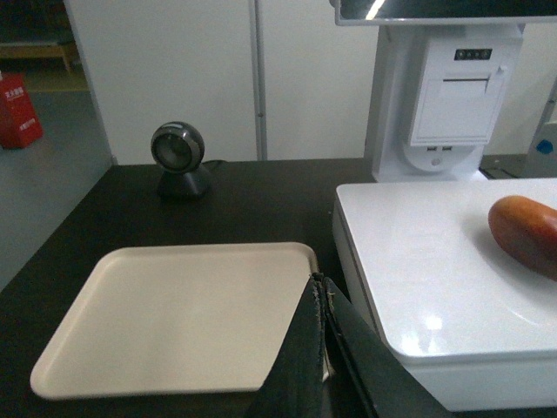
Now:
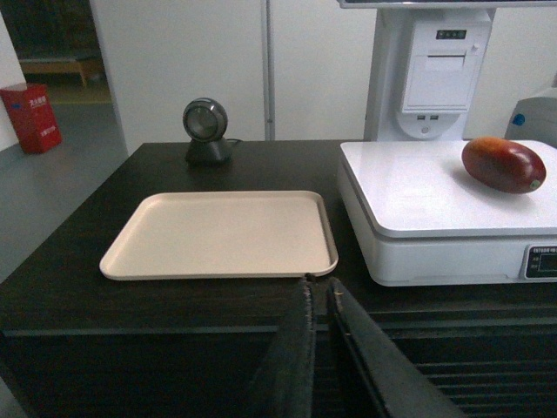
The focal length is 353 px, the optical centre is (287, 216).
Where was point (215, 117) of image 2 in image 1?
[188, 146]
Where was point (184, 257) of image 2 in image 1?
[144, 352]
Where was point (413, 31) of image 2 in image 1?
[426, 51]
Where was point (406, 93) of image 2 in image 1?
[416, 124]
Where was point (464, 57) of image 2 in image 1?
[487, 81]
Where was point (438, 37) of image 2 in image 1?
[456, 57]
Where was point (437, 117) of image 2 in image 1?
[450, 147]
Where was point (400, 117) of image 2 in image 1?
[408, 149]
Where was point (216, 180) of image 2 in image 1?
[191, 222]
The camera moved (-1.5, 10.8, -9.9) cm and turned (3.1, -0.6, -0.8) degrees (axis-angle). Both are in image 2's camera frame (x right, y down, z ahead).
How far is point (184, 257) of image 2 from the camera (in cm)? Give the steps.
Match in image 1: (144, 352)
Lens distortion: small
With the camera's turn undone = (144, 352) rotated by (-3.1, 0.6, 0.8) degrees = (143, 372)
Shift in y = 372 - 257 = 115 px
Pixels from centre = 372 - 216 = 156 px
Depth = (focal length * move down - pixels from centre * move ahead) / shift = (353 * 10.8 - 156 * (-9.9)) / 115 = (3812.4 - (-1544.4)) / 115 = 5356.8 / 115 = 46.6 cm
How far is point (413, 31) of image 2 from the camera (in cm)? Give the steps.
Match in image 1: (426, 51)
Lens distortion: small
With the camera's turn undone = (426, 51) rotated by (-3.1, 0.6, 0.8) degrees = (429, 75)
Shift in y = 75 - 31 = 44 px
Pixels from centre = 75 - 216 = -141 px
Depth = (focal length * move down - pixels from centre * move ahead) / shift = (353 * 10.8 - (-141) * (-9.9)) / 44 = (3812.4 - 1395.9) / 44 = 2416.5 / 44 = 54.9 cm
